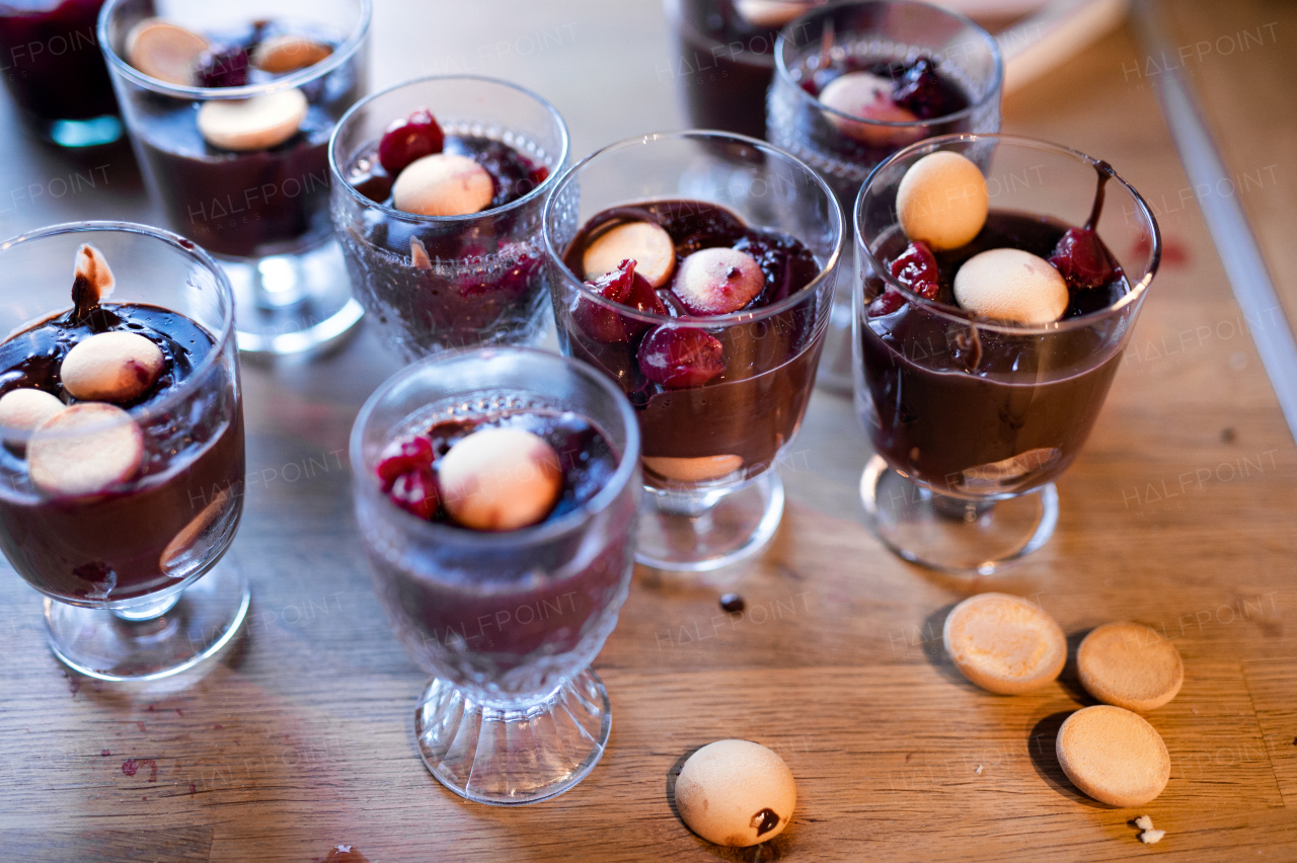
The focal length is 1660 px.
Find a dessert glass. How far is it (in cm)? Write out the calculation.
Location: (503, 584)
Edge pixels: (486, 351), (518, 802)
Apparent span = √((518 − 486)² + (802 − 351)²) = 452 px
Physical span ≈ 11.6 cm
Depth = focal length × physical span / apparent span = 1660 × 11.6 / 452 = 42.6 cm
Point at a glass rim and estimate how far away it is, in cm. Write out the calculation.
Location: (990, 321)
Edge pixels: (852, 208), (1156, 267)
Apparent span = √((1156 − 852)² + (267 − 208)²) = 310 px
Physical span ≈ 8.5 cm
Depth = focal length × physical span / apparent span = 1660 × 8.5 / 310 = 45.5 cm
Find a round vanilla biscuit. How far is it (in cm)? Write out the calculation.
Location: (500, 479)
Edge pixels: (439, 485), (561, 473)
Apparent span = √((561 − 439)² + (485 − 473)²) = 123 px
Physical span ≈ 3.0 cm
Depth = focal length × physical span / apparent span = 1660 × 3.0 / 123 = 40.5 cm
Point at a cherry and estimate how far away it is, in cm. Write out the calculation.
Location: (680, 357)
Edge pixels: (638, 354), (722, 359)
Apparent span = √((722 − 638)² + (359 − 354)²) = 84 px
Physical span ≈ 2.3 cm
Depth = focal length × physical span / apparent span = 1660 × 2.3 / 84 = 45.5 cm
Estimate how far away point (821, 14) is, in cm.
59.2
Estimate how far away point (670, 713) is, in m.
0.481
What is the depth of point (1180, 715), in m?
0.481
